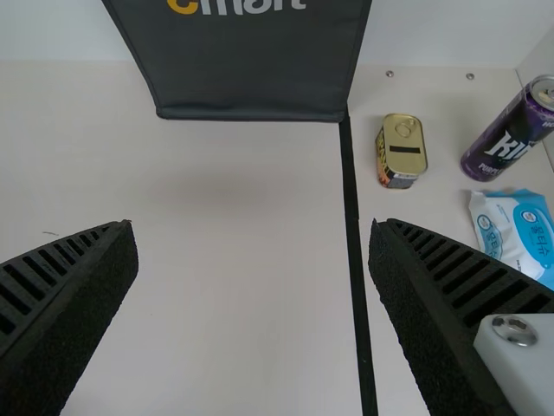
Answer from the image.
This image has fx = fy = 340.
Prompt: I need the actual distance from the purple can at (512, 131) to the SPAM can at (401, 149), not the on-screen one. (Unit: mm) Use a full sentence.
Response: The segment joining the purple can at (512, 131) and the SPAM can at (401, 149) has a length of 129 mm.

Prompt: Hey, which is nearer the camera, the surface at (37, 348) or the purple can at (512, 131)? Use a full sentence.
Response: For the surface at (37, 348) versus the purple can at (512, 131), closer to the camera is the surface at (37, 348).

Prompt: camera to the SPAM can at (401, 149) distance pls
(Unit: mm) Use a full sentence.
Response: The estimated depth of the SPAM can at (401, 149) from the camera is 466 mm.

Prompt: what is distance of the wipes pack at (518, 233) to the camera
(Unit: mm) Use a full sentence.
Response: Relative to the camera, the wipes pack at (518, 233) sits at a depth of 409 mm.

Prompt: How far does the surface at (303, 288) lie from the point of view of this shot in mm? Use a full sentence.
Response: Seen from the camera, the surface at (303, 288) lies at a depth of 430 mm.

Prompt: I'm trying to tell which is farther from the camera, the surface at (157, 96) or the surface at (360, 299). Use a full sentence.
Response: Between the surface at (157, 96) and the surface at (360, 299), the greater distance from the camera belongs to the surface at (157, 96).

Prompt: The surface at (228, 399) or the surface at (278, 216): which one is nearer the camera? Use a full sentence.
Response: Of the surface at (278, 216) and the surface at (228, 399), the one nearer the lens is the surface at (228, 399).

